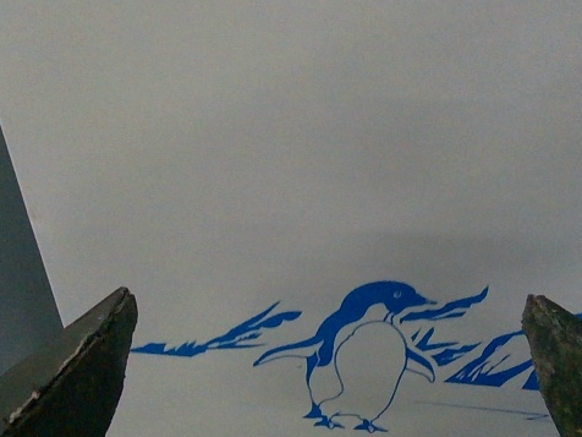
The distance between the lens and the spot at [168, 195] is 9.3 in.
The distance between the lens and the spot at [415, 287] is 9.9 in.
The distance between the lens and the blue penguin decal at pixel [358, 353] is 11.0 in.
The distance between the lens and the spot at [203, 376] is 11.9 in.
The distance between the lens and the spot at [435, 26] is 7.4 in.
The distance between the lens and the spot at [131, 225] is 9.7 in.
